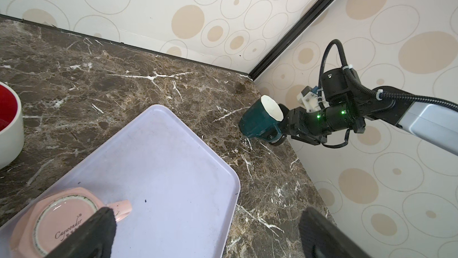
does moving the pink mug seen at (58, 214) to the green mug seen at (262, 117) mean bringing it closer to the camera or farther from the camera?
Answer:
farther
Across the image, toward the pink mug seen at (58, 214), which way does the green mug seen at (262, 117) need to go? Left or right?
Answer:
left
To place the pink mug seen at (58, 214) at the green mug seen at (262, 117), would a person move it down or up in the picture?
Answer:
up
